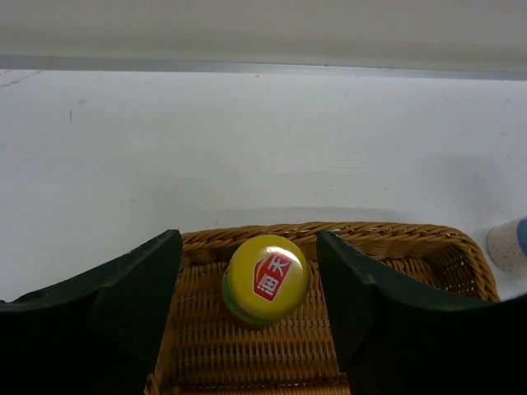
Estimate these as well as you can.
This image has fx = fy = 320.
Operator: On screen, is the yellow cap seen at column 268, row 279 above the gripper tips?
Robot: No.
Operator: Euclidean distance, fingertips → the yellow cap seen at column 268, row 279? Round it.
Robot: About 3 cm from the yellow cap seen at column 268, row 279.
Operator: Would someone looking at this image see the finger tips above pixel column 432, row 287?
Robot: Yes.
